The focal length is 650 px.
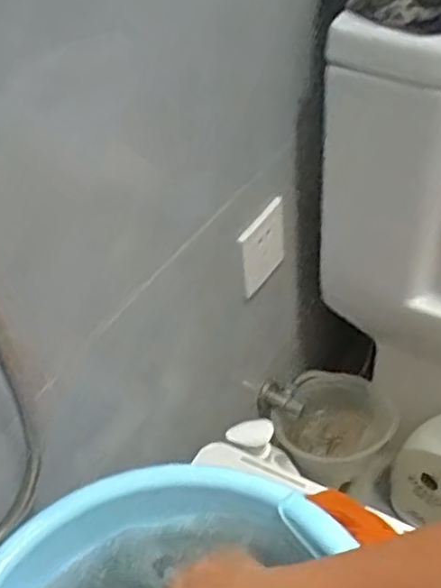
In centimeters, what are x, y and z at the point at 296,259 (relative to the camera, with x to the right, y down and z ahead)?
(10.3, -3.9, 90.3)

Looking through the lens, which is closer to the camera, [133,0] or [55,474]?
[133,0]

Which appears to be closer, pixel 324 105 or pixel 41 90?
pixel 324 105

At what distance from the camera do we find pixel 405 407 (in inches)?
39.26

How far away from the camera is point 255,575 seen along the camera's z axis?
0.470 meters

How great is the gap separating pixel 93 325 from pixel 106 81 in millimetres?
319

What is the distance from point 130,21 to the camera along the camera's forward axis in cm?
78.5

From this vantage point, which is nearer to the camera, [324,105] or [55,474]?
[324,105]

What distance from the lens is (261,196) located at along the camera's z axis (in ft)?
2.764

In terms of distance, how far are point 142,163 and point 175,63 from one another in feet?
0.400

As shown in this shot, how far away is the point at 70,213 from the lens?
913mm

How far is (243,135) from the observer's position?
2.665 ft

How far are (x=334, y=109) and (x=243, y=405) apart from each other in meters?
0.447

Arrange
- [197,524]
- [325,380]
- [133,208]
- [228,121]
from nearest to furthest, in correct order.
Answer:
[197,524]
[228,121]
[133,208]
[325,380]

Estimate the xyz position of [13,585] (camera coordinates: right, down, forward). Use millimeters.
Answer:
(-173, 242, 507)

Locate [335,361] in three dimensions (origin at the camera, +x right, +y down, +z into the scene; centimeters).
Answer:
(17.7, 10.7, 99.4)

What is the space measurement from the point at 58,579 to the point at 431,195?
575 mm

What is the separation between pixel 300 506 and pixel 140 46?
0.537 meters

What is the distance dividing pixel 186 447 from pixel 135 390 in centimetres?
12.7

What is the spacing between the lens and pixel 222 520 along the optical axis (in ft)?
1.798

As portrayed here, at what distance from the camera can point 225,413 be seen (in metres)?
0.996

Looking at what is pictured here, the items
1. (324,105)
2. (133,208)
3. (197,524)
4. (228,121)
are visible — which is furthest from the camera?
(133,208)

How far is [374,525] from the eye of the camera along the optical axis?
622 mm
